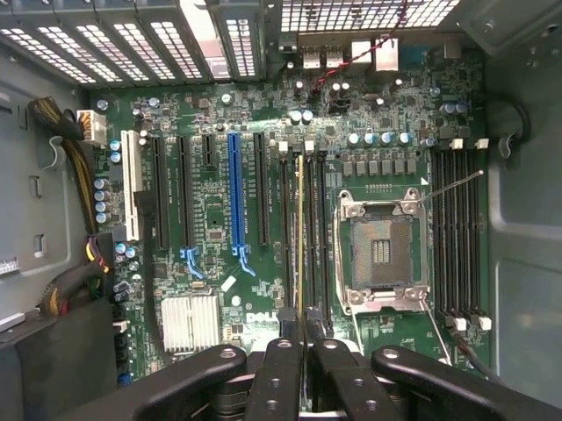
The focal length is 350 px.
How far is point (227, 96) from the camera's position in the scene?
278 mm

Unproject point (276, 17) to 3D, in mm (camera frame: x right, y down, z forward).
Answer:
(-2, -128, 222)

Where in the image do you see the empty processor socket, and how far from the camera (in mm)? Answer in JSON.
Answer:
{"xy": [385, 249], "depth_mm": 284}

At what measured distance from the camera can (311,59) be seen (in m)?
0.264

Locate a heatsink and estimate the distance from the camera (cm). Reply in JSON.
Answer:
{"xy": [191, 320], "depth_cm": 27.9}

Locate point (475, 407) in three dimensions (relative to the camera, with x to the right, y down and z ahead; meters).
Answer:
(0.045, 0.045, 0.079)

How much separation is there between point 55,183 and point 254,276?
16.1 cm

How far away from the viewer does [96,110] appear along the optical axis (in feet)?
0.910

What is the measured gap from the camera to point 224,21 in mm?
187

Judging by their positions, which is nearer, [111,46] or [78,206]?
[111,46]

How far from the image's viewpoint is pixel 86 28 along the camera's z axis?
18.6 centimetres

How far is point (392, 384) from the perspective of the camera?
0.315ft

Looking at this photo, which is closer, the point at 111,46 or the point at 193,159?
the point at 111,46

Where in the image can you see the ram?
(300, 237)

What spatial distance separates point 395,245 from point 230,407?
0.220m

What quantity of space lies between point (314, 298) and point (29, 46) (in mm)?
256

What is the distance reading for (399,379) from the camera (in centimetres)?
9.4

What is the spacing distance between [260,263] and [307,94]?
143 mm

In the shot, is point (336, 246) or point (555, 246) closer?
point (555, 246)

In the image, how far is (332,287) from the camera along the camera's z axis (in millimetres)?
285
